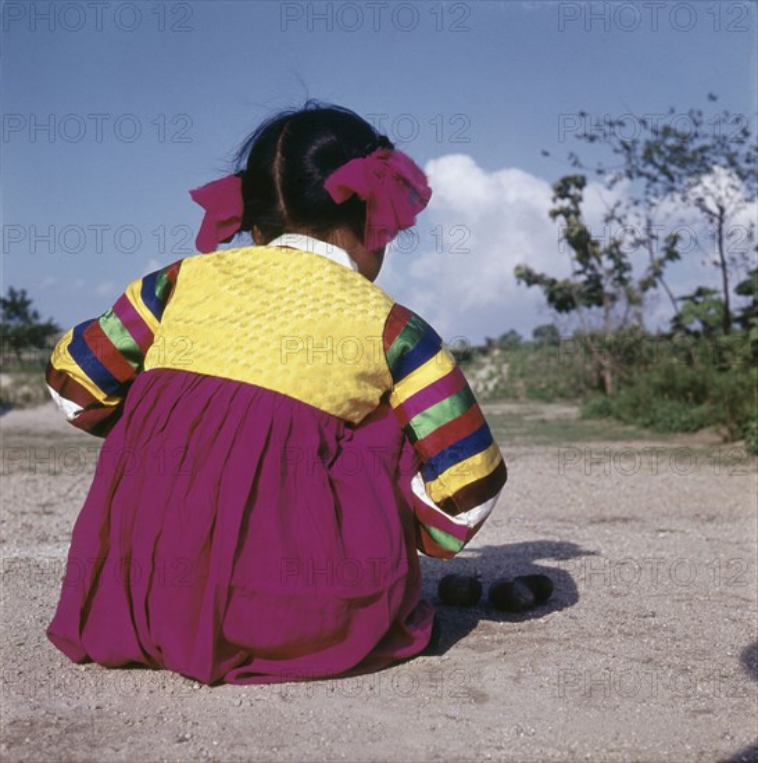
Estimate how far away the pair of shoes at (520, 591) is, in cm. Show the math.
Opposite edges: (487, 600), (553, 588)
Physical size: about 21.2 cm
Size in the image = sqrt((553 - 487)^2 + (600 - 588)^2) = 67 px
Focal length: about 1020 px
Distance from the camera = focal length * physical size / size in the image = 1020 * 21.2 / 67 = 322.7 cm
